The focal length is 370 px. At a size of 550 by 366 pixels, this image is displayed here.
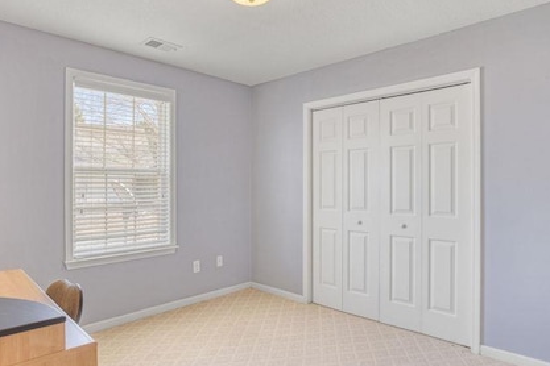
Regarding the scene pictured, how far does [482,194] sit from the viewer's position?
112 inches

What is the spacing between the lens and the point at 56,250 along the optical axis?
2.92m

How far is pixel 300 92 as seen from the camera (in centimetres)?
407

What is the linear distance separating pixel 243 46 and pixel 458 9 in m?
1.67

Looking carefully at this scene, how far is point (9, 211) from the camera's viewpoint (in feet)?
8.84

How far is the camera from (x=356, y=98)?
3.59 meters

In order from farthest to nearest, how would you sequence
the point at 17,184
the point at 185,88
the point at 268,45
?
the point at 185,88
the point at 268,45
the point at 17,184

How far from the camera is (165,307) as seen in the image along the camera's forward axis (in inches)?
144

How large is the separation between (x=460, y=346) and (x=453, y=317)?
21cm

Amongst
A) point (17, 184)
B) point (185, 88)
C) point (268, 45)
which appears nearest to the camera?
point (17, 184)

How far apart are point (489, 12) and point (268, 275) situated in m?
3.26

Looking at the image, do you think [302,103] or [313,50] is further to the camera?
[302,103]

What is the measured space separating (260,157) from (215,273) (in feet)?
4.74

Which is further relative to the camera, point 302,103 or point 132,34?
point 302,103

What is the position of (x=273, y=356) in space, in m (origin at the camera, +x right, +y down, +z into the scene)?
(-0.02, 1.29, 2.78)

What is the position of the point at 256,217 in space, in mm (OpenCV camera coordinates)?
(-234, 424, 4519)

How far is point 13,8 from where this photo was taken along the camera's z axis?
2.48m

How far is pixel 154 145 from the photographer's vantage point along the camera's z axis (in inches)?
142

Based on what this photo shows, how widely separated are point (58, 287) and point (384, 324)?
271 centimetres

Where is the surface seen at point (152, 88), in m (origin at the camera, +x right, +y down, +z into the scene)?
(-1.19, -0.91, 3.56)

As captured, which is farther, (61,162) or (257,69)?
(257,69)

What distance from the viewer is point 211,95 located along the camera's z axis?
13.5 feet

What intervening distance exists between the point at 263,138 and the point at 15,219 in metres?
2.62
